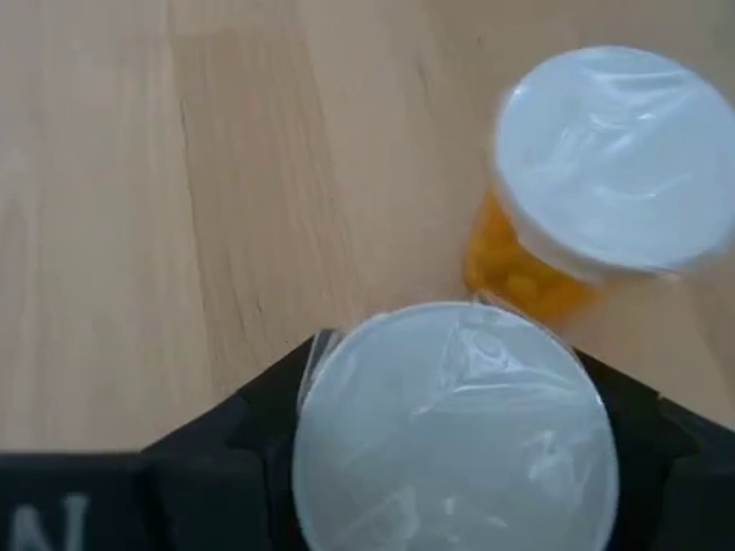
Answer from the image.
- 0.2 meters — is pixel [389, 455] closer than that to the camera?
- Yes.
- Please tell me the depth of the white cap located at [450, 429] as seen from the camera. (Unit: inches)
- About 2.7 inches.
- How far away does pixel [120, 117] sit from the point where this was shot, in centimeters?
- It's about 16.8 centimeters away.
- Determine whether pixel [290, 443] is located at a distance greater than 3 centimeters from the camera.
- Yes.
